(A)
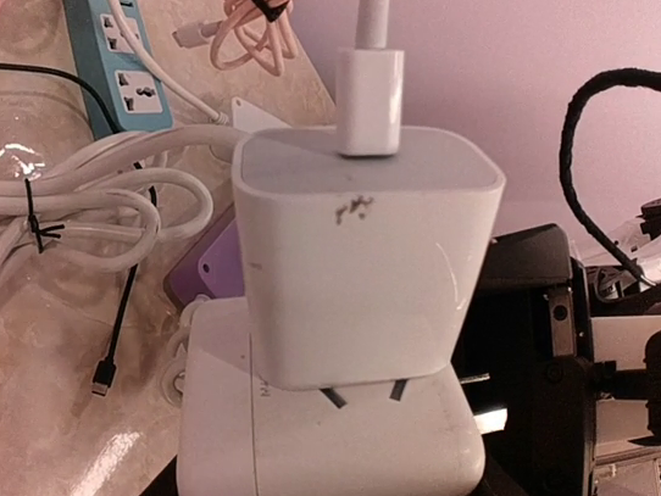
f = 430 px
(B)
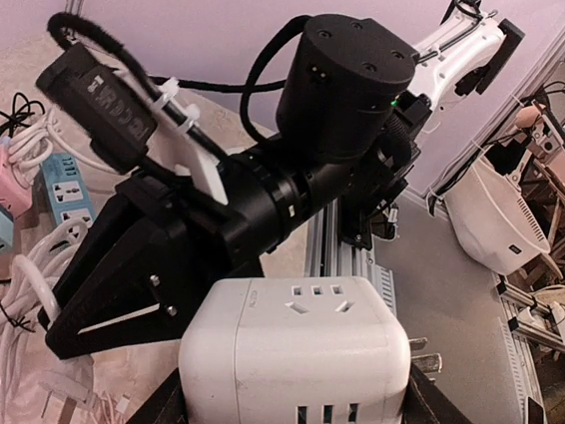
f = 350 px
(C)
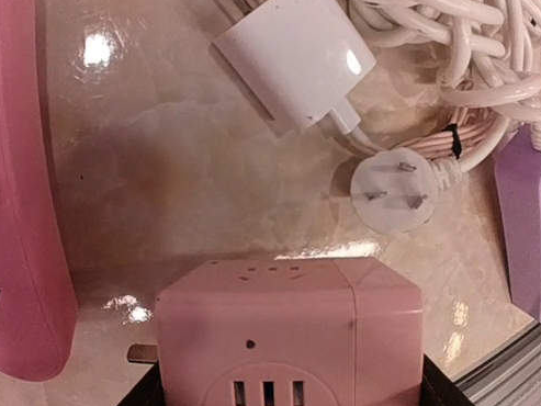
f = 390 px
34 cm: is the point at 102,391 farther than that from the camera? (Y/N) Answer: N
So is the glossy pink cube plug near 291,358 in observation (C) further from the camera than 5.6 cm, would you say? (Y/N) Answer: Y
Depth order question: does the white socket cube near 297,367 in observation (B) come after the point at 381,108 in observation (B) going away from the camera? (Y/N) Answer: N
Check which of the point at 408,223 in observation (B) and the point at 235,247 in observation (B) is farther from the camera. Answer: point at 408,223 in observation (B)
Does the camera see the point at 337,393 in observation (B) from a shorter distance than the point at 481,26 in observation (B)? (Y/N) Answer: Y
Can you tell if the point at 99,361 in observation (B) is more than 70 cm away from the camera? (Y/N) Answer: N
